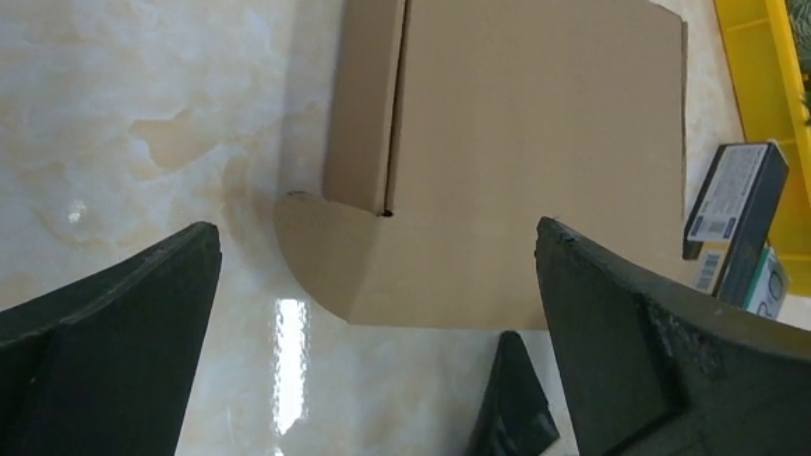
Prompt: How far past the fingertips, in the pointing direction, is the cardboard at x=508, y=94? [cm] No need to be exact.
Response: Looks like 15 centimetres.

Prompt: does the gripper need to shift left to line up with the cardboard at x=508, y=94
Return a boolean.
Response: false

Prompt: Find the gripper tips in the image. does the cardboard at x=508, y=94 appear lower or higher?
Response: The cardboard at x=508, y=94 is higher in the image.

